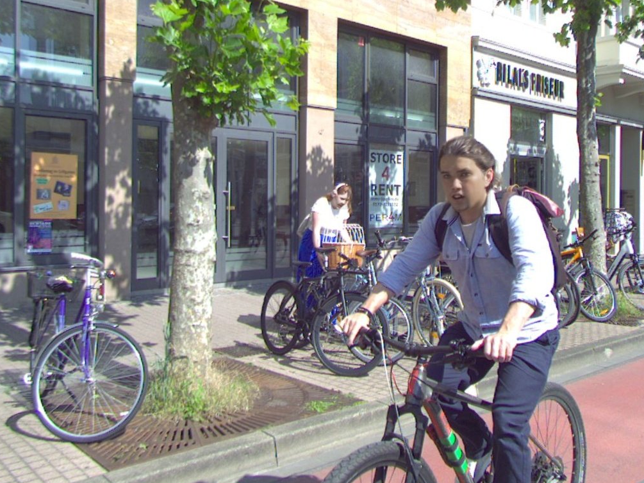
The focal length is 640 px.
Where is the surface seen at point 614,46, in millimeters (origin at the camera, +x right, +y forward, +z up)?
(7881, 16827, 5049)

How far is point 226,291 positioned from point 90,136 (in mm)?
3004

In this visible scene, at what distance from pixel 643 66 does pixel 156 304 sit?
1488 centimetres

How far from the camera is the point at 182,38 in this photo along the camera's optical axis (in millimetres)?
4517

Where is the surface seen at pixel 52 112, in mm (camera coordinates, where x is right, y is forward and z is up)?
(-3560, 8319, 1642)

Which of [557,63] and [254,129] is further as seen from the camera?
[557,63]

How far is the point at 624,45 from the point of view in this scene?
16.7 metres

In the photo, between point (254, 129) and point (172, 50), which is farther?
point (254, 129)

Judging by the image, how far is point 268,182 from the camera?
1067 centimetres

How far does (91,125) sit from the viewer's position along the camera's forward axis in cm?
865

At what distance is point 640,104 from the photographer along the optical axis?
769 inches

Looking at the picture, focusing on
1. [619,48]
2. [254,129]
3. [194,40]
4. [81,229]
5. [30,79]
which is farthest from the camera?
[619,48]

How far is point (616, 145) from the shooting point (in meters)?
18.6

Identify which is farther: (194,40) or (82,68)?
(82,68)

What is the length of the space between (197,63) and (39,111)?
14.7 feet

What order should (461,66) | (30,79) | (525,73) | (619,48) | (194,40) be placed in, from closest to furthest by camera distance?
(194,40)
(30,79)
(461,66)
(525,73)
(619,48)

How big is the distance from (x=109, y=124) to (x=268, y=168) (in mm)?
2891

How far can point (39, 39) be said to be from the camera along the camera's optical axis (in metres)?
8.21

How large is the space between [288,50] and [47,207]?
5.07 metres

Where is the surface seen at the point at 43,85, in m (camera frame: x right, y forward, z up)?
(-3.65, 8.25, 1.97)

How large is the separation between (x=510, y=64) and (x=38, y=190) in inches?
431

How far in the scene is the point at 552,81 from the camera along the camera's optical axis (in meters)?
16.1

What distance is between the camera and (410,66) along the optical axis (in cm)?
1298
